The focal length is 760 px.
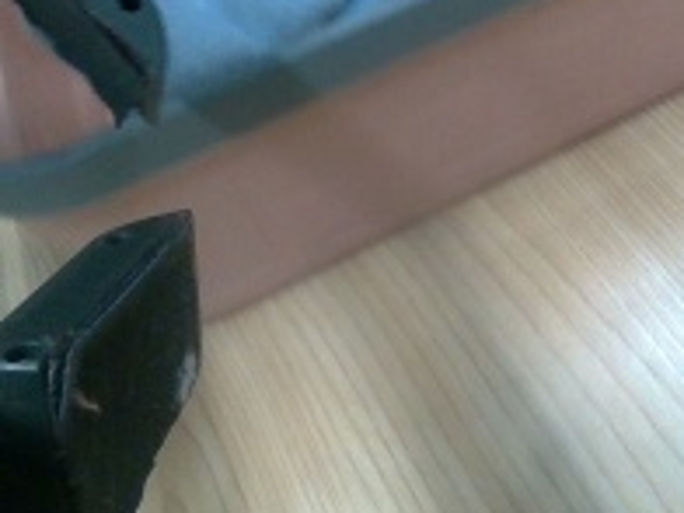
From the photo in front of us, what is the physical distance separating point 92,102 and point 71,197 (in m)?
0.149

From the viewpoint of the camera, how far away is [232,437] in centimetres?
21.5

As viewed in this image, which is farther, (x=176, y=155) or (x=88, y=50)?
(x=176, y=155)

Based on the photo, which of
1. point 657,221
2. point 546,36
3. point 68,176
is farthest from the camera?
point 657,221

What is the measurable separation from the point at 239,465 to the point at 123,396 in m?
0.140

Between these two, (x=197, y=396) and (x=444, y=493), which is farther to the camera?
(x=197, y=396)

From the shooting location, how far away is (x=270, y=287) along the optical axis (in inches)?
9.14

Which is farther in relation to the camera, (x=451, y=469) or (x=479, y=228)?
(x=479, y=228)

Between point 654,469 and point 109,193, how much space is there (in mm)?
143

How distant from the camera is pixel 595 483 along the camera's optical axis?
0.599 feet

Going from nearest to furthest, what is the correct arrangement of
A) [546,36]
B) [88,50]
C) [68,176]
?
[88,50] → [68,176] → [546,36]

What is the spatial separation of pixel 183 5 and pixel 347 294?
9.5cm

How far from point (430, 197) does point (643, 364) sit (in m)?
0.077

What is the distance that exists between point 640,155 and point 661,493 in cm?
10.4

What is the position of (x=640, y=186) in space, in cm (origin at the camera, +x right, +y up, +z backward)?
(9.1, 2.1, -22.3)

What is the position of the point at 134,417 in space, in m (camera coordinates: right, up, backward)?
(-0.021, -0.016, -0.079)

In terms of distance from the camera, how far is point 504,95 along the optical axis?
0.201 metres

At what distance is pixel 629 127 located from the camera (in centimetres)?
23.6

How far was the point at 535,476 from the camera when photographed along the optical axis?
0.615ft

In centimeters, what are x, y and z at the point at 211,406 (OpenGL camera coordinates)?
(-3.7, -4.3, -22.2)

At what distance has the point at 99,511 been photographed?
72 millimetres

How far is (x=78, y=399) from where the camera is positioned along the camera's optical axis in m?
0.069

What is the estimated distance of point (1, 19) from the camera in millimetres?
273
